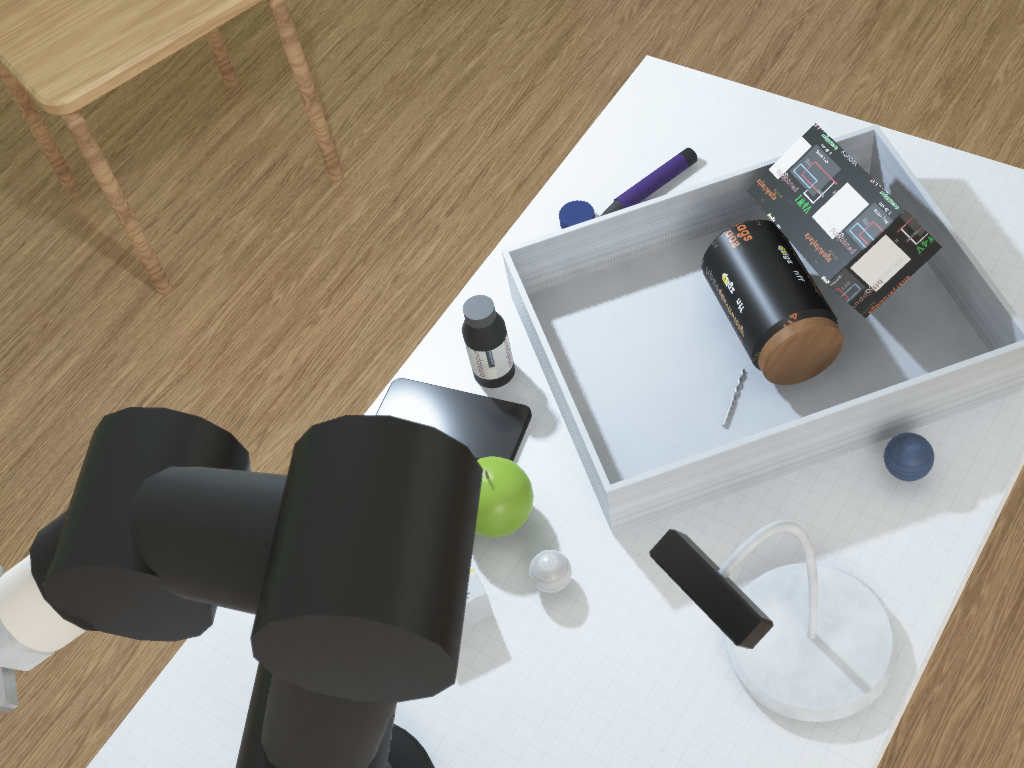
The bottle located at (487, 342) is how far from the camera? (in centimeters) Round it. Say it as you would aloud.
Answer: one hundred twenty-five centimetres
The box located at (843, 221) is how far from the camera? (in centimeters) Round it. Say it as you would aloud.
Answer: one hundred twenty-one centimetres
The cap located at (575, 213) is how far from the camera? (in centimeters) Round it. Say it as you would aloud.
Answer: one hundred forty-one centimetres
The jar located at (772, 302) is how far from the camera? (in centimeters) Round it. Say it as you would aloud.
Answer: one hundred twenty-two centimetres
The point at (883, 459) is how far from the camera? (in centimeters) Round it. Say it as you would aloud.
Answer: one hundred twenty centimetres
